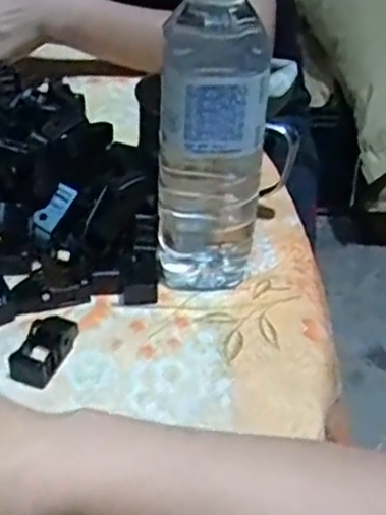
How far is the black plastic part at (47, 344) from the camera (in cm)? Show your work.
Opposite edges: (64, 317), (20, 382)
True size ≈ 4.5 cm
Apparent size = sqrt((64 - 20)^2 + (382 - 317)^2) = 78 px
Focal length ≈ 720 px
Distance from the camera = focal length * true size / apparent size = 720 * 4.5 / 78 = 41.5 cm
